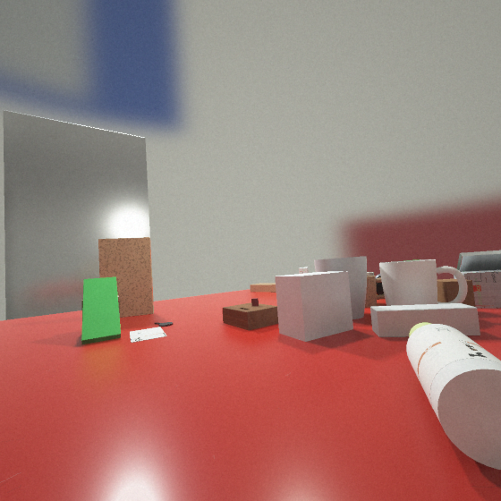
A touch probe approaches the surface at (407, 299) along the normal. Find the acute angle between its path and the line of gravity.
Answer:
85 degrees.
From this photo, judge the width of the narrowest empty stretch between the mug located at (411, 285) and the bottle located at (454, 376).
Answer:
167 millimetres.
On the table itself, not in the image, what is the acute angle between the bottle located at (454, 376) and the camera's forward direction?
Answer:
22 degrees.
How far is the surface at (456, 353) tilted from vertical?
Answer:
74 degrees.
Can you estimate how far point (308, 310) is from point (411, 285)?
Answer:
178 millimetres.
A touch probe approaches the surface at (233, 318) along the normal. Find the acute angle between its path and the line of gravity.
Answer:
90 degrees.
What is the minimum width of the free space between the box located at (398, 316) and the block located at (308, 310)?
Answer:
27 millimetres.
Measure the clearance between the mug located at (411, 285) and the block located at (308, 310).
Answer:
80 millimetres.
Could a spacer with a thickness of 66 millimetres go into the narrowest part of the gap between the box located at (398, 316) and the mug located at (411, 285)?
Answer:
No.
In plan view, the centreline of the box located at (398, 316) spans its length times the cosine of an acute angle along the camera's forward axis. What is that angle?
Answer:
79 degrees.
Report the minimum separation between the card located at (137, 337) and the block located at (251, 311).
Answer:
108 millimetres.
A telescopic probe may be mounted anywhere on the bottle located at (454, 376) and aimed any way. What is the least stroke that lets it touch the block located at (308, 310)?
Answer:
120 millimetres.
